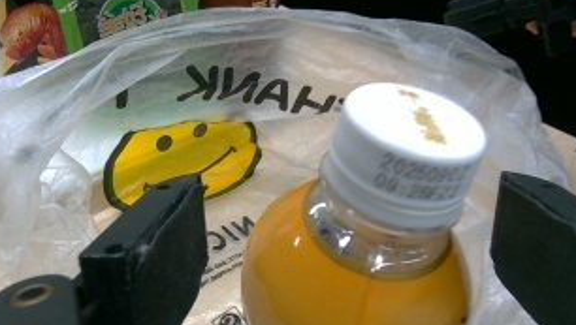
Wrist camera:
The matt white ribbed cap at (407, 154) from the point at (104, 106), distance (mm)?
Roughly 191 millimetres in a straight line.
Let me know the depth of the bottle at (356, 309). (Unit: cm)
It's roughly 8.5 centimetres from the lens.
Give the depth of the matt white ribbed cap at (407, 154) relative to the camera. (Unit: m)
0.070 metres, roughly.
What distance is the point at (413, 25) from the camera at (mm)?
Estimated at 257 millimetres.
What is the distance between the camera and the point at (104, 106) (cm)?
22.0 centimetres from the camera.
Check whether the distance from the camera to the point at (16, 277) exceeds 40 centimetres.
no
